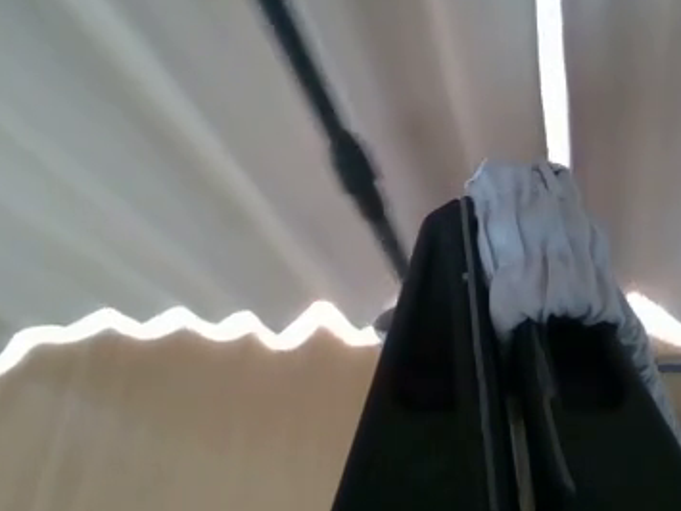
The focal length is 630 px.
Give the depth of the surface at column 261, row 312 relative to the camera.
Estimated at 132.9 cm.
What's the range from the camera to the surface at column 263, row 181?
About 83.9 cm from the camera.
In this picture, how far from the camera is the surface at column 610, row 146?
72.9 cm, roughly.
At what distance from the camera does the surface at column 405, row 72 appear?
67.9 cm.
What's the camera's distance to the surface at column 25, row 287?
Estimated at 132.2 cm.
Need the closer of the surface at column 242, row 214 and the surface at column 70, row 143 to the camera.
Pretty sure it's the surface at column 70, row 143.
